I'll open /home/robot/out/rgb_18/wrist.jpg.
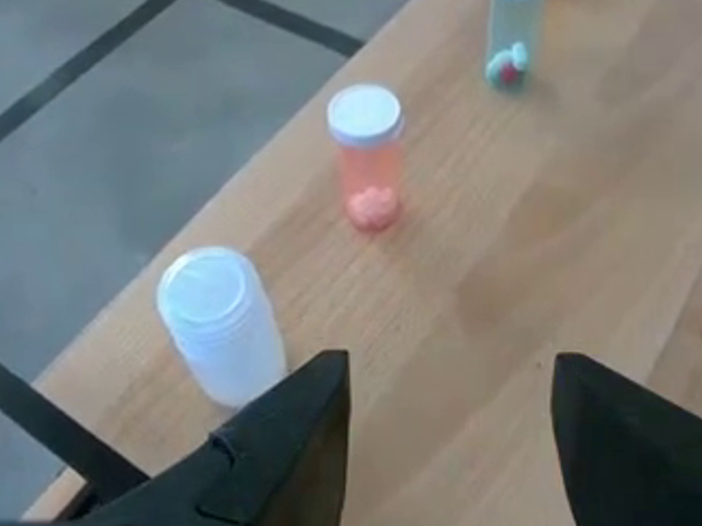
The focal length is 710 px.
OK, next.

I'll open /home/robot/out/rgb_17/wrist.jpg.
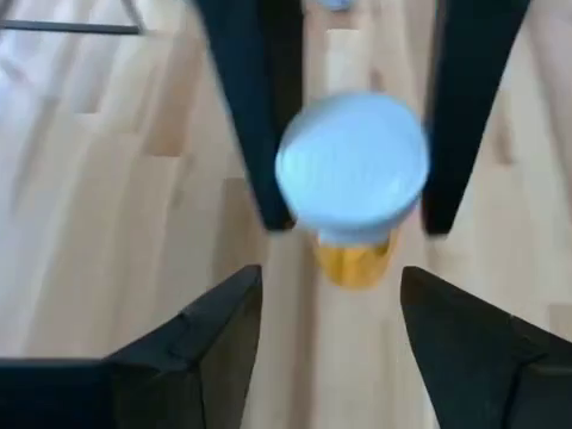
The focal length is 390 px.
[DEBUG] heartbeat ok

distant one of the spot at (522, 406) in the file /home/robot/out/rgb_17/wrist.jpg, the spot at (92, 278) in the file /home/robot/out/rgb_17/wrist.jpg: the spot at (92, 278) in the file /home/robot/out/rgb_17/wrist.jpg
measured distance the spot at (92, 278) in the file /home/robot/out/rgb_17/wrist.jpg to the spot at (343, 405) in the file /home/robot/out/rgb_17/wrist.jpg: 0.2 metres
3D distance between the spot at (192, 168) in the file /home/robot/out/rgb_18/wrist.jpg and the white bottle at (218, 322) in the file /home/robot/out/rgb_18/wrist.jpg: 1.5 metres
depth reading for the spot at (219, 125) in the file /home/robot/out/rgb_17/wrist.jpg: 0.4 metres
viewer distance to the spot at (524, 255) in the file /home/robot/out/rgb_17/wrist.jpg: 0.3 metres
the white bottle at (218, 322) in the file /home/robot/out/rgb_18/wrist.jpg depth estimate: 0.2 metres
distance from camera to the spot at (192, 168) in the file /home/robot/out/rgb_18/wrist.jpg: 1.7 metres
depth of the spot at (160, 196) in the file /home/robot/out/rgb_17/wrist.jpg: 0.3 metres
